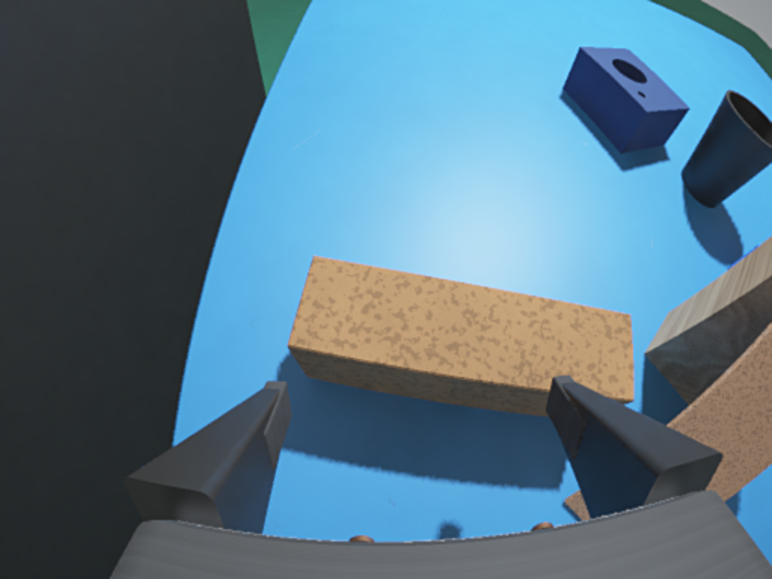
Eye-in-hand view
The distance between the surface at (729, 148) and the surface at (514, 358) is 28 cm.
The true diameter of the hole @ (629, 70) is 4 cm.
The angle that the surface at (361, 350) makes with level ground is 1°.
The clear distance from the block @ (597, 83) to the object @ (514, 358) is 20 cm.
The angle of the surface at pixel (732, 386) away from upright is 42°.
